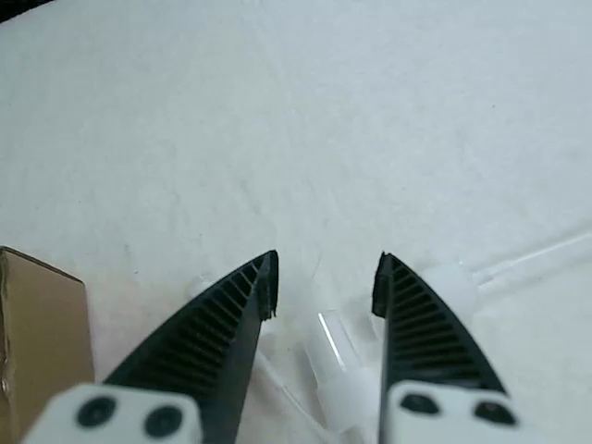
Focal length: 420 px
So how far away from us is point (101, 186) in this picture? 244 mm from the camera.
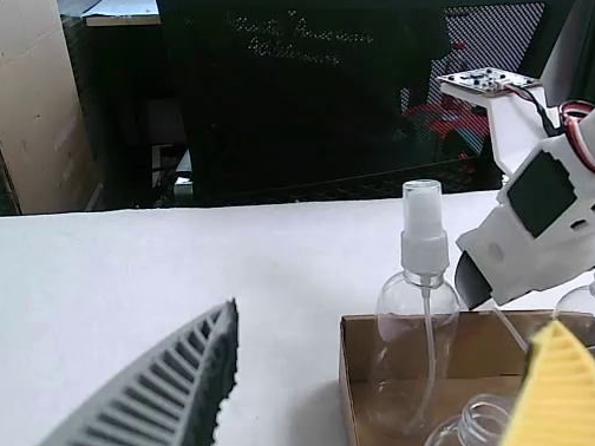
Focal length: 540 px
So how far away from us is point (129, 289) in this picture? 410 mm from the camera.
